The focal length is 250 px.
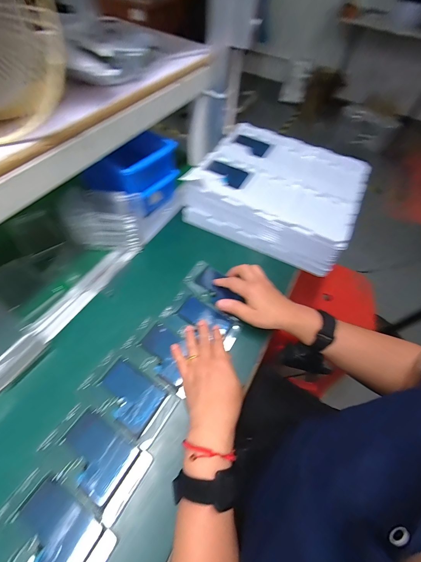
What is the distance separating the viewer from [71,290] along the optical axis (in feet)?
1.430

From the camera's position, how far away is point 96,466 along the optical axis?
11.92 inches

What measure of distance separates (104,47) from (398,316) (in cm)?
128.3

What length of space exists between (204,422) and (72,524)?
17.7 centimetres

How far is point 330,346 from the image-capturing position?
1.260 ft

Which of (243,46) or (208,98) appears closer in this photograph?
(243,46)

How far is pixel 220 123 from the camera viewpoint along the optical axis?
1.962ft

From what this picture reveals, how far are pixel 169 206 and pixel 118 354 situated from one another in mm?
316

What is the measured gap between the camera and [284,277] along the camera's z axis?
563 millimetres

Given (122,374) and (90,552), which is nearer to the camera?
(90,552)

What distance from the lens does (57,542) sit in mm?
262

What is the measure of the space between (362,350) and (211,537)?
0.963ft

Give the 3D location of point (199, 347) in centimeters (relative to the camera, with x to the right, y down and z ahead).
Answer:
(-1.7, 9.9, 37.3)

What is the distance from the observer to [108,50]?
330 mm

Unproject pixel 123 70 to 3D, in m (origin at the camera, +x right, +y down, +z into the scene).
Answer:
(-0.122, -0.295, 0.350)

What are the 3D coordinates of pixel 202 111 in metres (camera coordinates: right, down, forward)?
(-0.018, -0.382, 0.561)

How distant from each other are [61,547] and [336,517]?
28.0 centimetres

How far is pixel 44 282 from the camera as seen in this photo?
43.2 cm

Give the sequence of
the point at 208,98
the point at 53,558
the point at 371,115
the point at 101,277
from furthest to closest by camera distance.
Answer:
the point at 371,115
the point at 208,98
the point at 101,277
the point at 53,558

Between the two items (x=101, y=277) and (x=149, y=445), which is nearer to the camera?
(x=149, y=445)

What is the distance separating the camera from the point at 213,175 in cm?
51.0

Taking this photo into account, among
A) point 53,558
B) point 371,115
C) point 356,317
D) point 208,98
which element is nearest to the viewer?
point 53,558

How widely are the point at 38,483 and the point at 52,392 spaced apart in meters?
0.144
